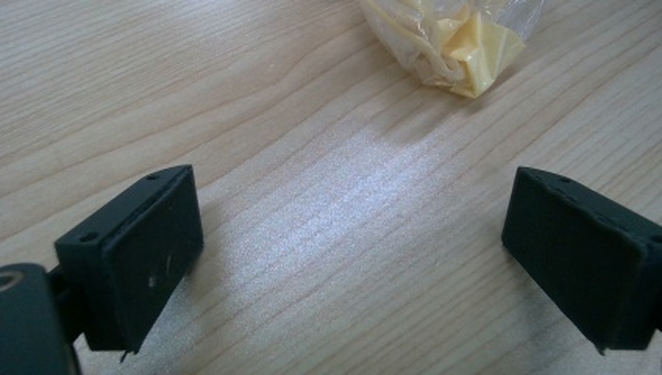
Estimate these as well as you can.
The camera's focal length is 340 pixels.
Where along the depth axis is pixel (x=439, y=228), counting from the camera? About 4.0 inches
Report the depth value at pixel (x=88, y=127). About 4.4 inches
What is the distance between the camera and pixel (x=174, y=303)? About 3.6 inches
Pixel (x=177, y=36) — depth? About 5.1 inches
